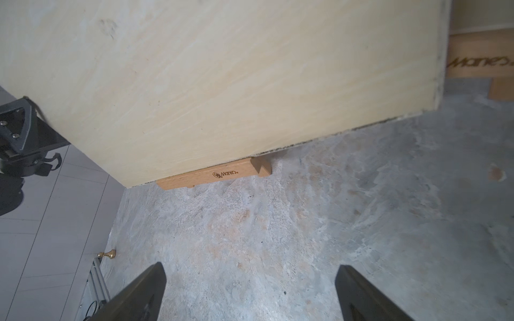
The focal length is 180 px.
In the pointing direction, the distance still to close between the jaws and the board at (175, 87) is 11 centimetres.
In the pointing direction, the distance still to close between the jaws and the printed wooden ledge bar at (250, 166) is 12 centimetres.
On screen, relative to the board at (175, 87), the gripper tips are lower.
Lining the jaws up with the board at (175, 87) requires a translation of 7 centimetres left and 8 centimetres up.
